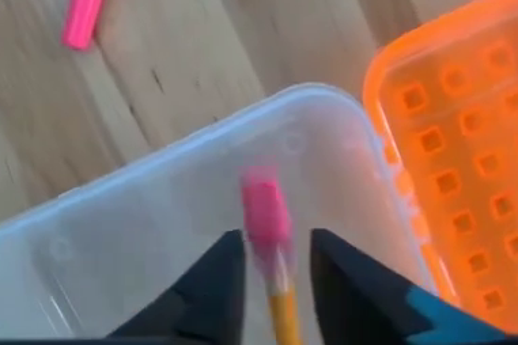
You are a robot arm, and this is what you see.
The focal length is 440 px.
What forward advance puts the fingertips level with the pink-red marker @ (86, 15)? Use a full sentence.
Depth-wise, along the approach, the pink-red marker @ (86, 15) lies in front of the fingers by 63 millimetres.
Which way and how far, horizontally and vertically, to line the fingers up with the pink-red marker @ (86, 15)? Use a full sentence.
To line the gripper up with the pink-red marker @ (86, 15), it should move 63 millimetres left and 54 millimetres up.
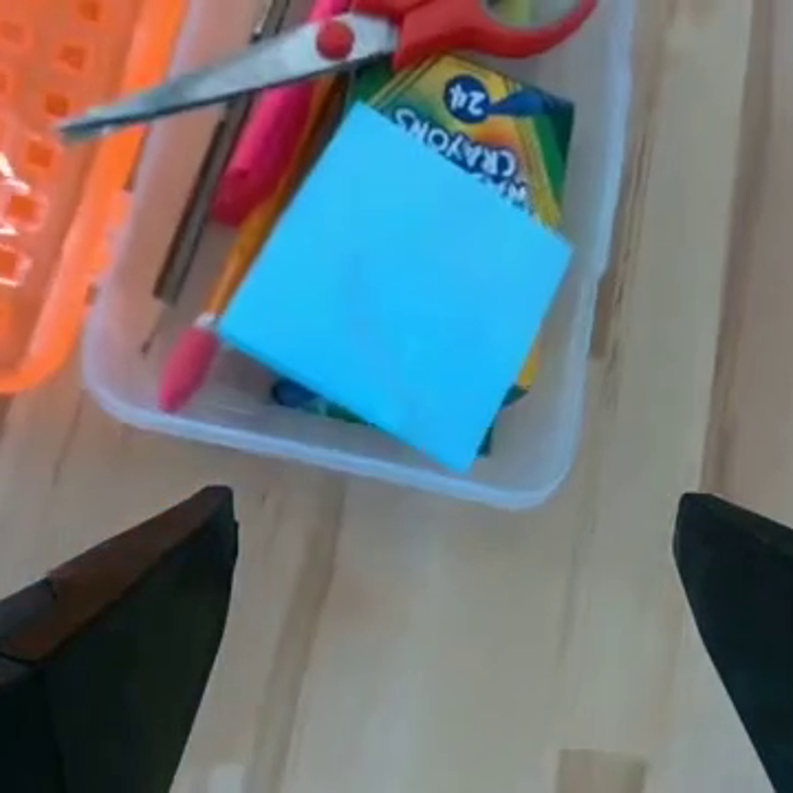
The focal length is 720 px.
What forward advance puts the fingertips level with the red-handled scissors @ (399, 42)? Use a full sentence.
Depth-wise, along the approach, the red-handled scissors @ (399, 42) lie in front of the fingers by 135 millimetres.
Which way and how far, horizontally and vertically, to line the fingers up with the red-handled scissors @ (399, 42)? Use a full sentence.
To line the gripper up with the red-handled scissors @ (399, 42), it should move 13 millimetres left and 84 millimetres up.
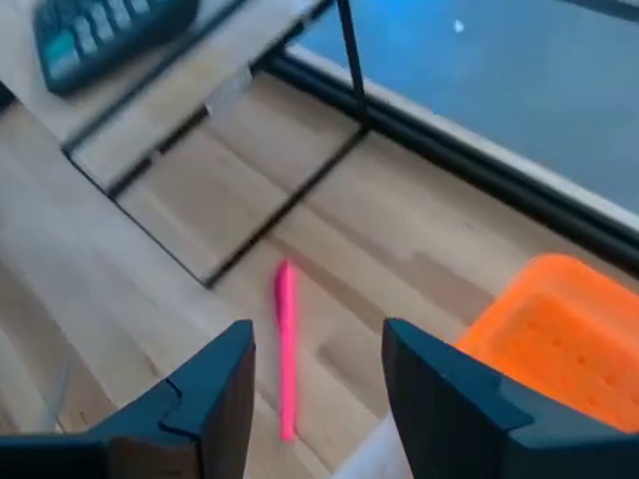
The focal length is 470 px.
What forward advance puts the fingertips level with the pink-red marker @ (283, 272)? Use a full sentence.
Depth-wise, along the approach, the pink-red marker @ (283, 272) lies in front of the fingers by 249 millimetres.
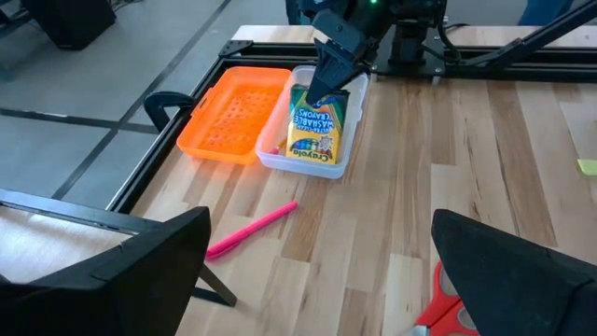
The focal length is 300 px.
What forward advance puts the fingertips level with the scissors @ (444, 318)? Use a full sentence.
Depth-wise, along the approach, the scissors @ (444, 318) lie in front of the fingers by 130 millimetres.
